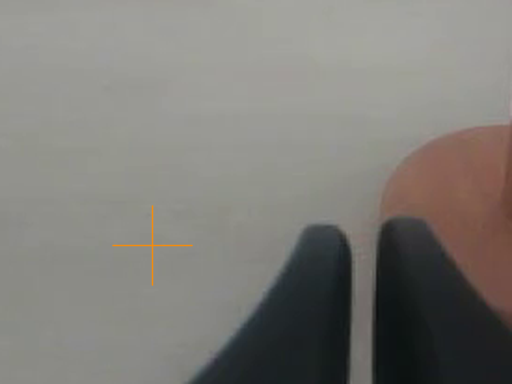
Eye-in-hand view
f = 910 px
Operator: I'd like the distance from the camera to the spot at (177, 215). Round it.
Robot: 43 cm or so.
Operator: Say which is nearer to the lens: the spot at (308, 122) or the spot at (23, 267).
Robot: The spot at (23, 267) is closer.
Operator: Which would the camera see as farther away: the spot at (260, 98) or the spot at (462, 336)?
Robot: The spot at (260, 98) is more distant.
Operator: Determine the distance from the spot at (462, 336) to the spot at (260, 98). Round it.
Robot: I'd say 42 cm.
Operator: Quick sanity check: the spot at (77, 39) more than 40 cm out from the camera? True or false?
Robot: true
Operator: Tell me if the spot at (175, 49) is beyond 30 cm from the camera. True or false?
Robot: true
